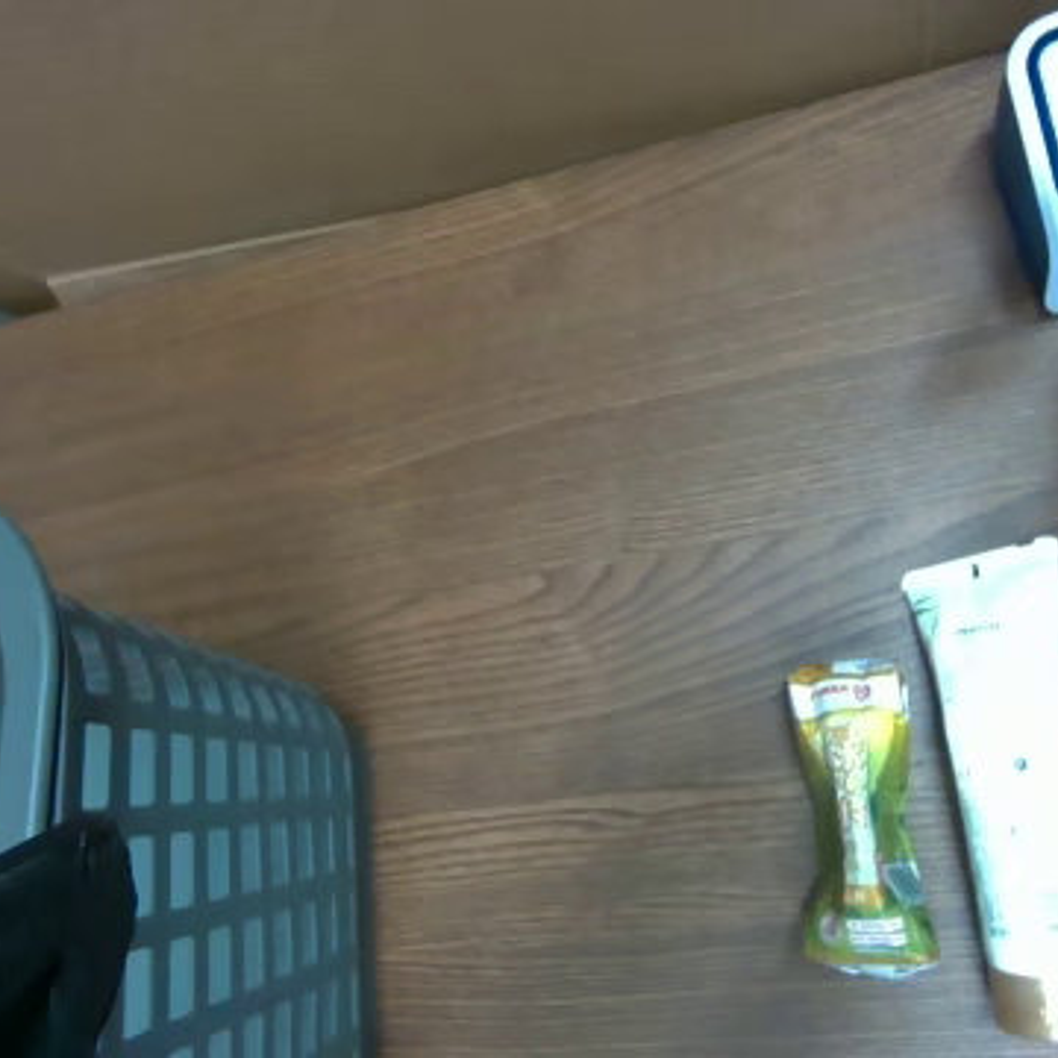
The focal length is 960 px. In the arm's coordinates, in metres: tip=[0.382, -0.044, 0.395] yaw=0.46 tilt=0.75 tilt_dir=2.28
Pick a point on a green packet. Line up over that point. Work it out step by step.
Green packet: at (868, 936)
Where the gripper would land: (797, 804)
Offset right in the picture ≈ 0.030 m
Offset up in the picture ≈ -0.052 m
Picture right, in the arm's axes = (cos(yaw), sin(yaw)) = (cos(0.46), sin(0.46)) = (0.896, 0.444)
Picture up, in the arm's axes = (-sin(yaw), cos(yaw)) = (-0.444, 0.896)
Move = offset right · picture right + offset up · picture up = 0.030 · (0.896, 0.444) + (-0.052) · (-0.444, 0.896) = (0.050, -0.033) m
Goal = tip + move = (0.382, -0.044) + (0.050, -0.033) = (0.432, -0.077) m
Length of the move = √(0.050² + (-0.033)²) = 0.060 m
Lined up before the move (within 0.02 m)? 0.060 ≥ 0.02, so no
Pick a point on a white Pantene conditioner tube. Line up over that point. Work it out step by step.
White Pantene conditioner tube: at (985, 598)
Where the gripper would land: (797, 804)
Offset right in the picture ≈ 0.093 m
Offset up in the picture ≈ 0.095 m
Picture right, in the arm's axes = (cos(yaw), sin(yaw)) = (cos(0.46), sin(0.46)) = (0.896, 0.444)
Picture up, in the arm's axes = (-sin(yaw), cos(yaw)) = (-0.444, 0.896)
Move = offset right · picture right + offset up · picture up = 0.093 · (0.896, 0.444) + 0.095 · (-0.444, 0.896) = (0.041, 0.126) m
Goal = tip + move = (0.382, -0.044) + (0.041, 0.126) = (0.423, 0.082) m
Length of the move = √(0.041² + 0.126²) = 0.133 m
Lined up before the move (within 0.02 m)? 0.133 ≥ 0.02, so no
